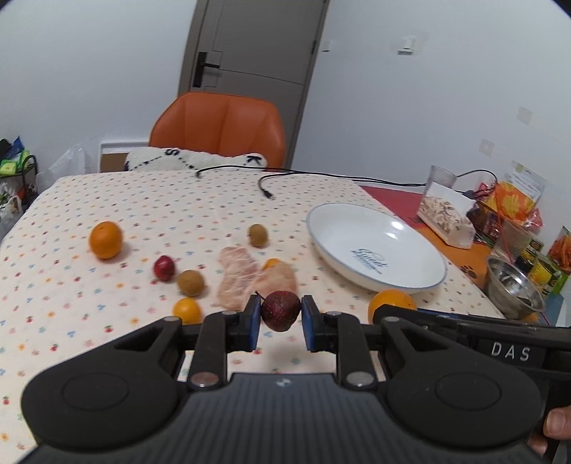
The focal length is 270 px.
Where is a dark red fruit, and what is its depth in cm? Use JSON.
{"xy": [282, 306], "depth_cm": 14.3}
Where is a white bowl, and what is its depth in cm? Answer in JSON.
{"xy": [375, 250], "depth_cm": 38.1}
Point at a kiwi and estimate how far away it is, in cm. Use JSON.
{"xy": [191, 281], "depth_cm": 23.2}
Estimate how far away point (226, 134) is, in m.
0.889
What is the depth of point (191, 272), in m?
0.236
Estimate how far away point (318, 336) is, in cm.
10.1
